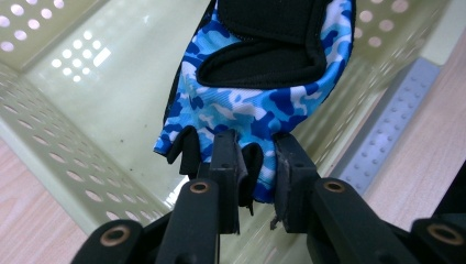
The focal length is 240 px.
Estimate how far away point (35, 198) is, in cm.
18.4
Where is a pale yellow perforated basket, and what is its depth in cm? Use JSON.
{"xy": [91, 52], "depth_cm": 22.7}
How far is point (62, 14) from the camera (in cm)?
22.6
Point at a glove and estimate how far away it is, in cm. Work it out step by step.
Location: (264, 62)
Edges: (185, 53), (317, 107)
Size in the image = √((317 − 185)² + (107 − 53)²) = 143 px
Actual size ≈ 5.8 cm
Distance from the camera = focal length × actual size ÷ size in the image = 240 × 5.8 ÷ 143 = 9.7 cm
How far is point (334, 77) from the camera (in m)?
0.080
